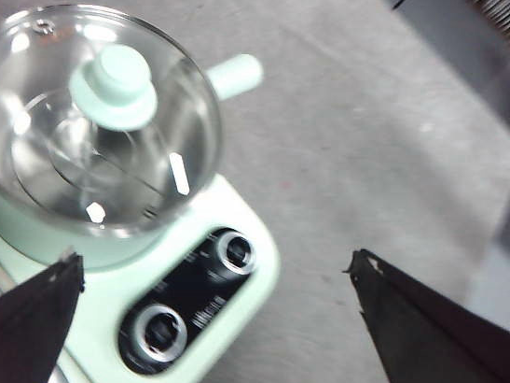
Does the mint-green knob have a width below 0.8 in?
no
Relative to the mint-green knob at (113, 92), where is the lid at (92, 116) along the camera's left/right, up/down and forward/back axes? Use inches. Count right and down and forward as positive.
[-0.5, +0.5, +0.2]
